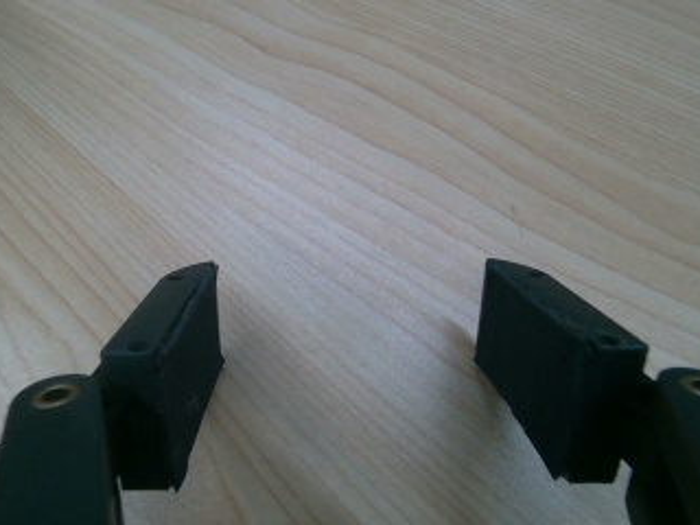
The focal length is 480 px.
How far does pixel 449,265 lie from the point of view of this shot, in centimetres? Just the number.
12.5
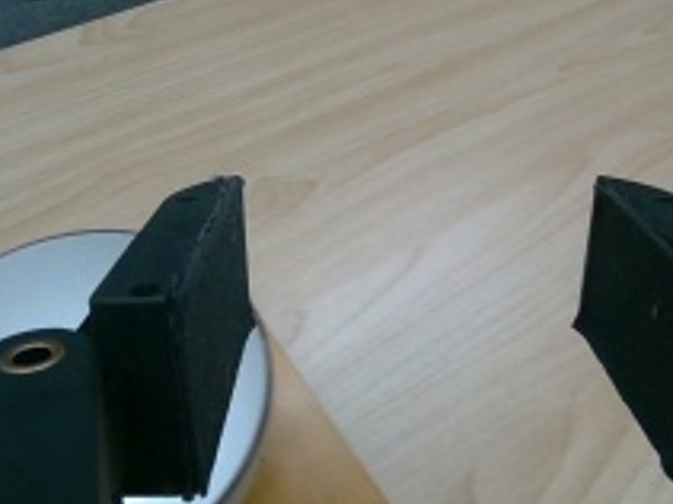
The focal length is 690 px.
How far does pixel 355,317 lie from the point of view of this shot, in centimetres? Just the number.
30.0
